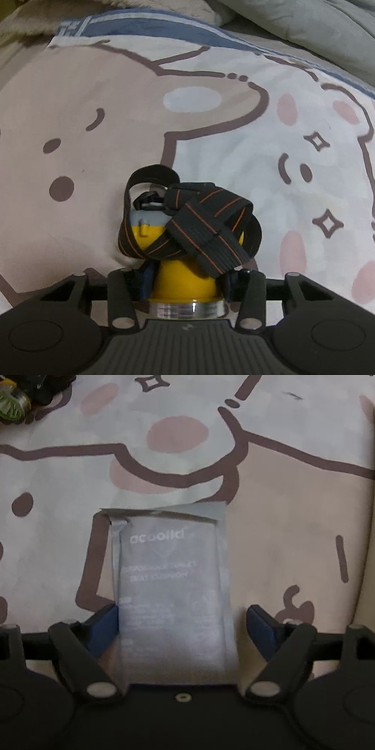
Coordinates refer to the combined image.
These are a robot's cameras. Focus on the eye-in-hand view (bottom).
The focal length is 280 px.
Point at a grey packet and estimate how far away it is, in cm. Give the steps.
Pixel: (174, 588)
Edges: (114, 601), (228, 592)
Apparent span = √((228 - 114)² + (601 - 592)²) = 114 px
Actual span ≈ 6.9 cm
Distance from the camera = focal length · actual span / apparent span = 280 · 6.9 / 114 = 16.9 cm
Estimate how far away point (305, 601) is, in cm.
17.3
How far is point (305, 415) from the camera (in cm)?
23.1
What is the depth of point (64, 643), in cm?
7.6
